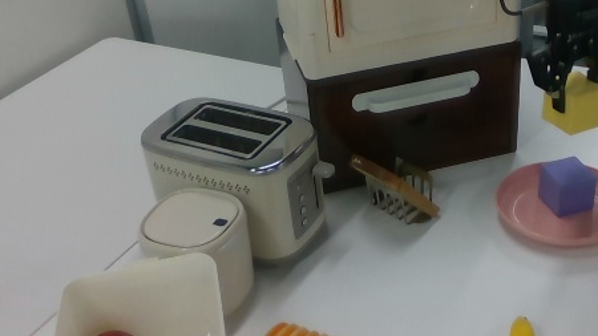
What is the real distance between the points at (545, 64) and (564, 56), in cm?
3.1
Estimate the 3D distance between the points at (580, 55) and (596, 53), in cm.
2.3
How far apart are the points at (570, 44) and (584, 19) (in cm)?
4.8
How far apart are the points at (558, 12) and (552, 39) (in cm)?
4.3
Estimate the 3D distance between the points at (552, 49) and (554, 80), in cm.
5.1
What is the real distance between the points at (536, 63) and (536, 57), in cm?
1.0
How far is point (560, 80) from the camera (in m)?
1.093
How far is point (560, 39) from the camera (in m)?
1.064
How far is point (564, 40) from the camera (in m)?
1.068
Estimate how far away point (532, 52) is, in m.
1.075
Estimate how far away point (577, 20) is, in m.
1.036
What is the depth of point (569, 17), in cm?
103.7
